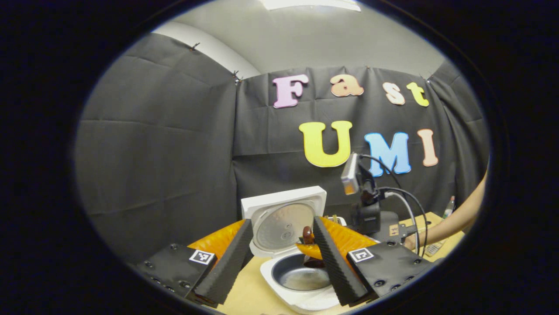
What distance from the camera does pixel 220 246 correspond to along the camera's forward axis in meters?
0.081

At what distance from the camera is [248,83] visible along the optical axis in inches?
44.11

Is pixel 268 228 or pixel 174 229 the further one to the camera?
pixel 174 229

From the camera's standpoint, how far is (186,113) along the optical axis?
0.655 meters

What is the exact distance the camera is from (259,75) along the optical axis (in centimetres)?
110.9

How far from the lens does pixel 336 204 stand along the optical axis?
32.64 inches

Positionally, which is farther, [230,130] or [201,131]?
[230,130]

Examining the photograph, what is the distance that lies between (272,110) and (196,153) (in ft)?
2.154

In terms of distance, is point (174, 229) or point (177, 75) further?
point (177, 75)

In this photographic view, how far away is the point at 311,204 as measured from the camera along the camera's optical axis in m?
0.383

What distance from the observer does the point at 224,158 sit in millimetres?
935

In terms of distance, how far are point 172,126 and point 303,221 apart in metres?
0.791

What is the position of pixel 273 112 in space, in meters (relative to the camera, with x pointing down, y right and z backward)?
(-0.403, -0.049, -1.016)

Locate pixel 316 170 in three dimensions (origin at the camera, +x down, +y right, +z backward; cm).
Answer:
(8.5, 24.3, -88.5)

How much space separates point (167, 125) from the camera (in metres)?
0.538

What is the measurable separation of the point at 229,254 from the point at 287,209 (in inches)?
11.09

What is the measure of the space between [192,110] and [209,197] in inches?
24.52
